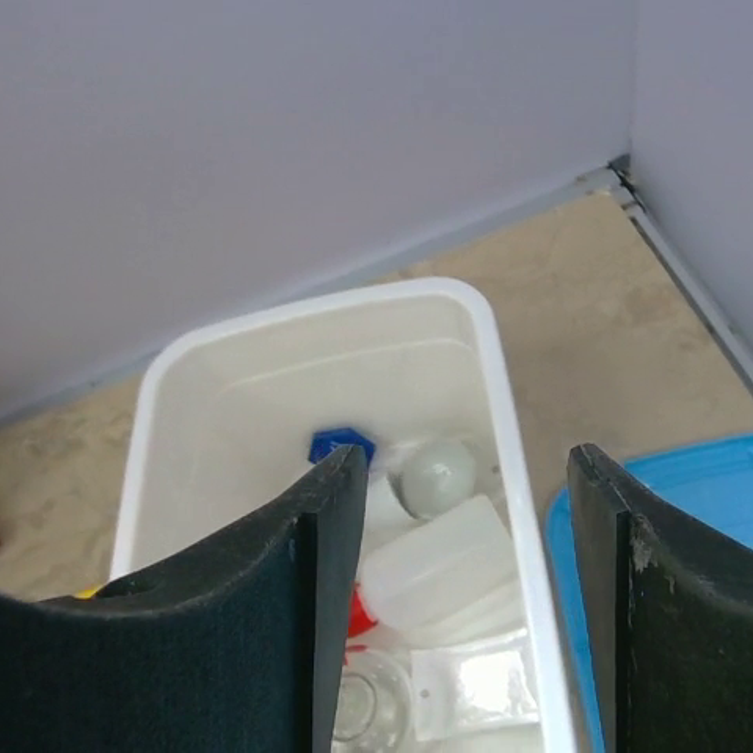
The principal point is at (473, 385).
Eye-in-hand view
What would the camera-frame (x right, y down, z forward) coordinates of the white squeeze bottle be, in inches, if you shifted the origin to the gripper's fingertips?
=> (-1.0, 4.5, 13.1)
